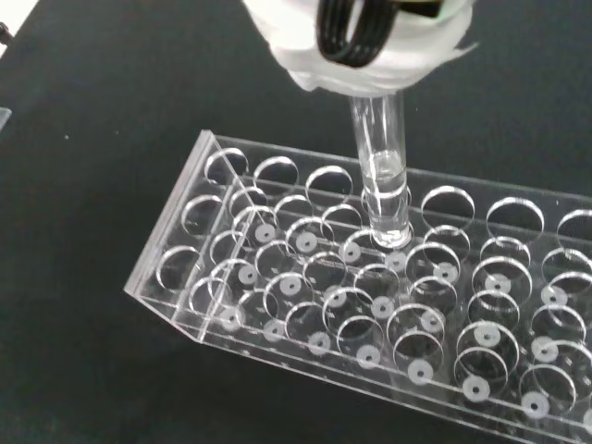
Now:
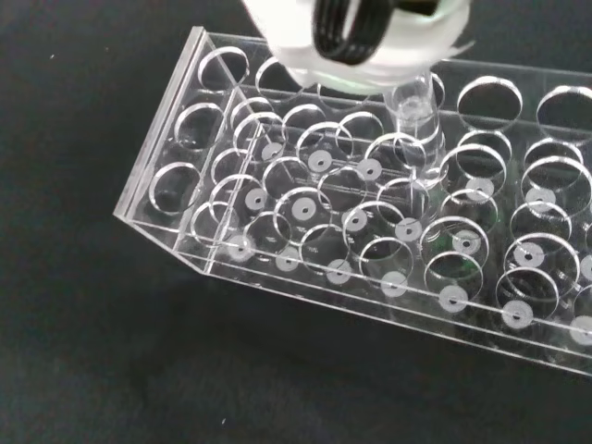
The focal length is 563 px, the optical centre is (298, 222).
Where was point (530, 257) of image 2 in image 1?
[488, 337]
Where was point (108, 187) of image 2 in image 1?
[112, 258]
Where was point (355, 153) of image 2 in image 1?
[337, 237]
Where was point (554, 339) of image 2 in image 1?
[505, 413]
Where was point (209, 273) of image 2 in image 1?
[202, 341]
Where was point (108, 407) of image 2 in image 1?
out of view
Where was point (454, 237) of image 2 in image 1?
[420, 318]
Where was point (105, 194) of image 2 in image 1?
[109, 265]
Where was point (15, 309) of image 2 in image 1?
[18, 369]
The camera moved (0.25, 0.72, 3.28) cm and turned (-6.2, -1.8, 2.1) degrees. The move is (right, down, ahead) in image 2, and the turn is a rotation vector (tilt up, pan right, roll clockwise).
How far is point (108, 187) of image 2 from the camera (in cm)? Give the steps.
Match in image 1: (112, 258)
Lens distortion: small
With the camera's turn undone = (112, 258) rotated by (6.2, 1.8, -2.1) degrees = (132, 203)
Parallax in x = 132 - 108 = 24 px
Pixels from centre = 132 - 298 = -166 px
Depth = (focal length * move right - pixels from centre * move ahead) / parallax = (563 * 0.25 - (-166) * 3.28) / 24 = (140.75 - (-544.48)) / 24 = 685.23 / 24 = 28.6 cm
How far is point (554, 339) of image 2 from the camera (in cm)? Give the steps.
Match in image 1: (505, 413)
Lens distortion: small
With the camera's turn undone = (505, 413) rotated by (6.2, 1.8, -2.1) degrees = (525, 341)
Parallax in x = 525 - 554 = -29 px
Pixels from centre = 525 - 298 = 227 px
Depth = (focal length * move right - pixels from centre * move ahead) / parallax = (563 * 0.25 - 227 * 3.28) / (-29) = (140.75 - 744.56) / (-29) = -603.81 / (-29) = 20.8 cm
